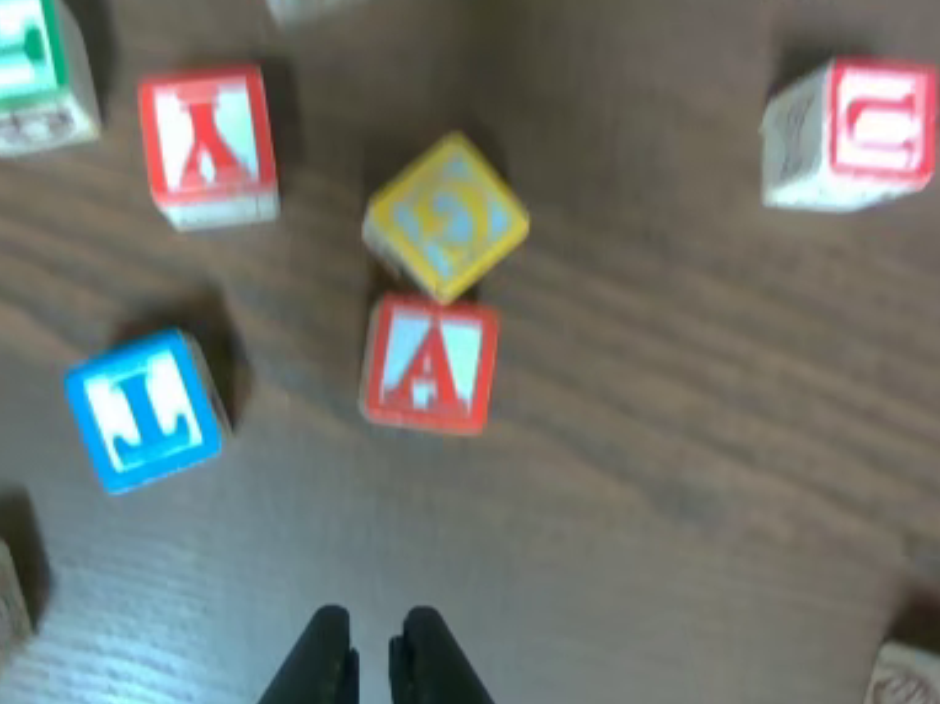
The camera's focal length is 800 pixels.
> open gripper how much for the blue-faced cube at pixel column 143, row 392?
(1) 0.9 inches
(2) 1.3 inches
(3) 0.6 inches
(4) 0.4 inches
2
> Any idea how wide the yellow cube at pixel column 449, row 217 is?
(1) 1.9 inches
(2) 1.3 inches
2
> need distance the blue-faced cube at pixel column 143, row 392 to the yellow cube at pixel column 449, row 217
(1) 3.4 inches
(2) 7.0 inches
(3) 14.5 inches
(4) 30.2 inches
1
